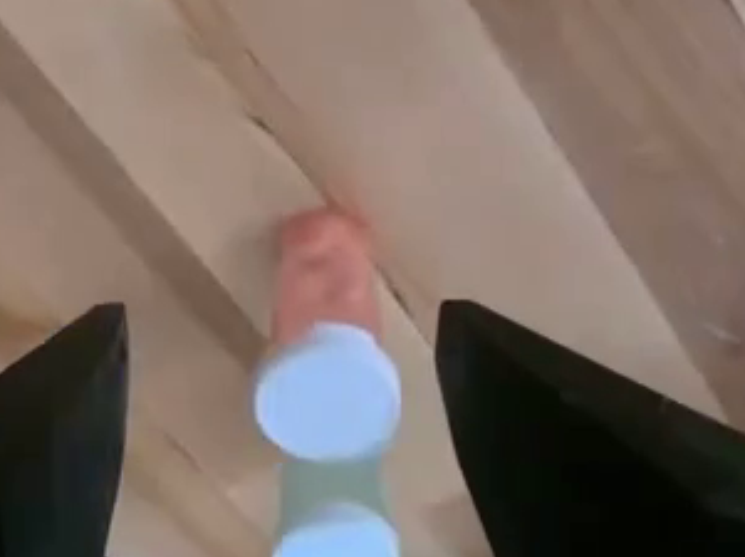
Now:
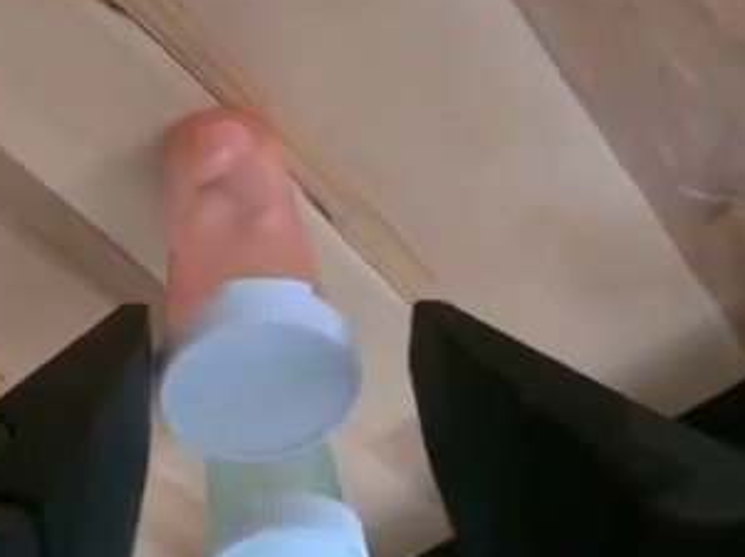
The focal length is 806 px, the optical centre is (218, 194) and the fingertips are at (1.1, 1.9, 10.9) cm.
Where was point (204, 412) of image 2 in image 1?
[289, 411]
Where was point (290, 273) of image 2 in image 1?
[360, 324]
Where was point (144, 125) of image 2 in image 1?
[269, 213]
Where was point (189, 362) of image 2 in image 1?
[278, 377]
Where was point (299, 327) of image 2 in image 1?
[360, 360]
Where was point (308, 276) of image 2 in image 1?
[373, 330]
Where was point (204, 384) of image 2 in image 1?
[291, 390]
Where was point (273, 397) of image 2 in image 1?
[337, 411]
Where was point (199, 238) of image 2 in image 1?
[297, 300]
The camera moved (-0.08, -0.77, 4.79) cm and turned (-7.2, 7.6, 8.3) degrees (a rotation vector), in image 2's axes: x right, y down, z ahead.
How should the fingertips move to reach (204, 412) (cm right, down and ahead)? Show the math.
Match in image 1: (289, 411)
Lens distortion: small
Without the rotation = (289, 411) rotated by (7.2, -7.6, -8.3) degrees = (204, 300)
Parallax in y = 300 - 412 = -112 px
Pixels from centre = 300 - 194 = 106 px
Depth = (focal length * move down - pixels from centre * move ahead) / parallax = (806 * (-0.77) - 106 * 4.79) / (-112) = (-620.62 - 507.74) / (-112) = -1128.36 / (-112) = 10.1 cm
Right of the camera = (x - centre x) * depth / focal length = (204 - 218) * 10.1 / 806 = -0.2 cm
Down from the camera = (y - centre y) * depth / focal length = (412 - 194) * 10.1 / 806 = 2.7 cm
Offset = (right, down, depth) - fingertips = (-0.2, 2.7, 10.1) - (1.1, 1.9, 10.9) = (-1.3, 0.8, -0.8) cm
Between the fingers? yes
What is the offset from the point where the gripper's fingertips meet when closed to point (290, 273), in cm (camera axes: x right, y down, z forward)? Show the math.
Match in image 1: (360, 324)
Lens distortion: small
Without the rotation = (360, 324) rotated by (7.2, -7.6, -8.3) degrees = (260, 207)
Parallax in y = 207 - 273 = -66 px
Pixels from centre = 207 - 194 = 13 px
Depth = (focal length * move down - pixels from centre * move ahead) / parallax = (806 * (-0.77) - 13 * 4.79) / (-66) = (-620.62 - 62.27) / (-66) = -682.89 / (-66) = 10.3 cm
Right of the camera = (x - centre x) * depth / focal length = (290 - 218) * 10.3 / 806 = 0.9 cm
Down from the camera = (y - centre y) * depth / focal length = (273 - 194) * 10.3 / 806 = 1.0 cm
Offset = (right, down, depth) - fingertips = (0.9, 1.0, 10.3) - (1.1, 1.9, 10.9) = (-0.2, -0.9, -0.6) cm
Between the fingers? maybe
